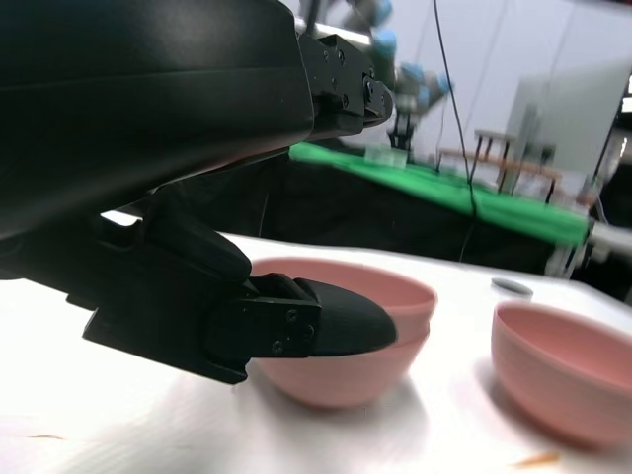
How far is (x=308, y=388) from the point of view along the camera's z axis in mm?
215

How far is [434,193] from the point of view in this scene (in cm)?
95.0

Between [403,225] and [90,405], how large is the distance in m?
0.823

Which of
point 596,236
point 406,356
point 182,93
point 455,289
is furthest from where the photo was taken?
point 596,236

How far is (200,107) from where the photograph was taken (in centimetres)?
6.5

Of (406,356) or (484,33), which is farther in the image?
(484,33)

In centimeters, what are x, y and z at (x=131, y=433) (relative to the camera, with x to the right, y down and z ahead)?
(-9.2, 9.5, 18.8)

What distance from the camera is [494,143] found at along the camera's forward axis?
1.294 meters

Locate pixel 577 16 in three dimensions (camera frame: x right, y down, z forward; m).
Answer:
(1.449, -1.253, 2.197)

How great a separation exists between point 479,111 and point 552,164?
0.910 metres

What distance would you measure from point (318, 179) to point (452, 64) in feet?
5.591

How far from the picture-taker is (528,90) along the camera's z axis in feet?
5.327

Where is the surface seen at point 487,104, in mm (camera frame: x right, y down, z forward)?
(965, -774, 2265)

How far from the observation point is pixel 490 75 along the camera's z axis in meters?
2.231

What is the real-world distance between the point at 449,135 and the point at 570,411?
2.215m

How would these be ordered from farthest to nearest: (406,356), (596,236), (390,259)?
(596,236), (390,259), (406,356)

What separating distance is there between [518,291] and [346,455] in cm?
47.2

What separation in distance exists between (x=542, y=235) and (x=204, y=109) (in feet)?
3.632

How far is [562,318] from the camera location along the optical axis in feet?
1.069

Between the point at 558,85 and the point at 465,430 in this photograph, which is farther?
the point at 558,85

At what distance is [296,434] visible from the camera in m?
0.212

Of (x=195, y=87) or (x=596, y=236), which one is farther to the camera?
(x=596, y=236)

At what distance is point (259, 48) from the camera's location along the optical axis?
7.5 centimetres
